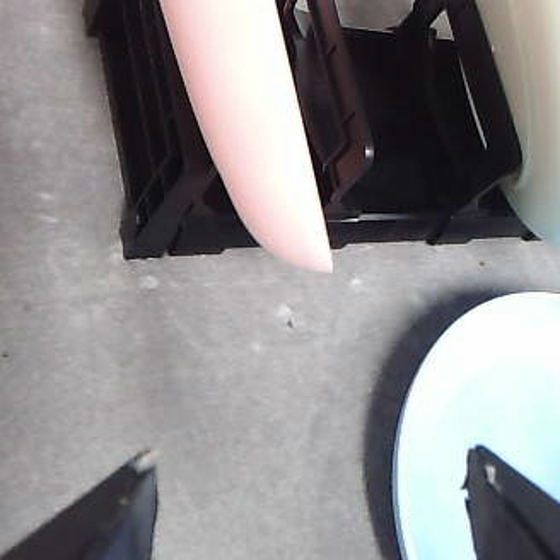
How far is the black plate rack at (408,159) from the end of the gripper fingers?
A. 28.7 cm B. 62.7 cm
A

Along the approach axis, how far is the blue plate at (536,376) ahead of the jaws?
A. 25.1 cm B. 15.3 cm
A

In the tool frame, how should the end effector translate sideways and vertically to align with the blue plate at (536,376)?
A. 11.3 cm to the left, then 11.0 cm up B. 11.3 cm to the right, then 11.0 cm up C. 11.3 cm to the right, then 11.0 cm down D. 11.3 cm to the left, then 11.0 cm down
C

